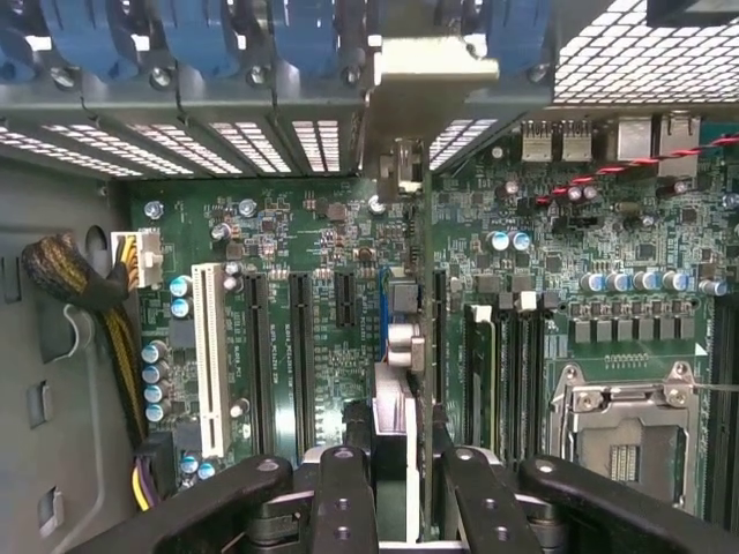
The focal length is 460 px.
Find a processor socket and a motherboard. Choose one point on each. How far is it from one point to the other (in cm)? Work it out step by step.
Processor socket: pixel (629, 432), depth ≈ 22.1 cm
Motherboard: pixel (573, 297), depth ≈ 21.6 cm
Gap across the image ≈ 7.3 cm
Depth gap = 22.1 − 21.6 = 0.5 cm
Distance = √(gap across the image² + depth gap²) = √(7.3² + 0.5²) = 7.3 cm
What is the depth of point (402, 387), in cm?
13.4
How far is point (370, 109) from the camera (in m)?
0.104
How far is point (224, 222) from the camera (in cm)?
20.4
